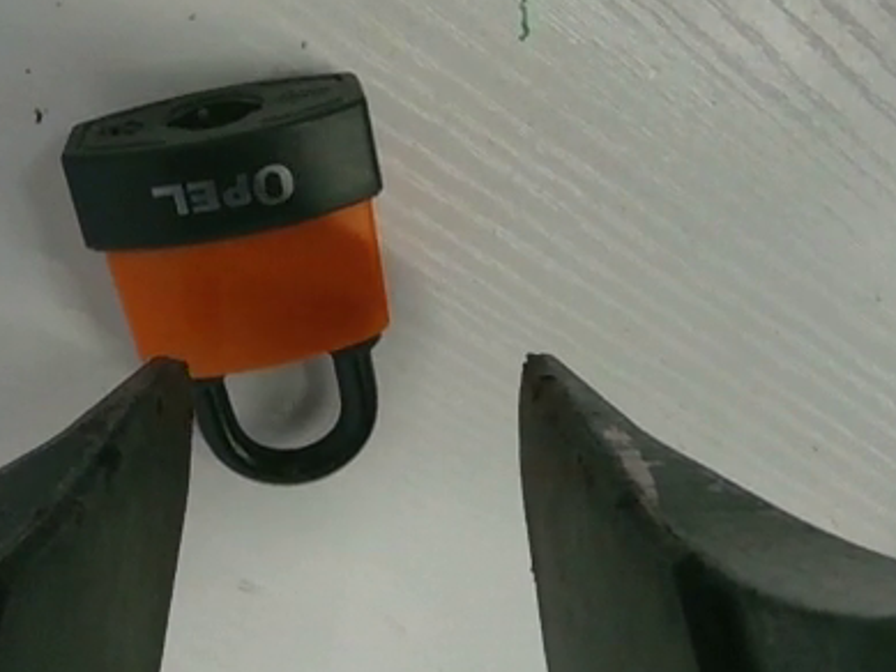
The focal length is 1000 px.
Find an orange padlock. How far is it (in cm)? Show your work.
Pixel: (224, 180)
Edge pixels: (125, 312), (381, 261)
Size in pixels = √((381 − 125)² + (312 − 261)²) = 261 px
Actual size ≈ 4.1 cm
Distance from the camera = focal length × actual size ÷ size in pixels = 1000 × 4.1 ÷ 261 = 15.7 cm
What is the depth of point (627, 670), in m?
0.09
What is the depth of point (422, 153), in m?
0.17
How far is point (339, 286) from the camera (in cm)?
15.5
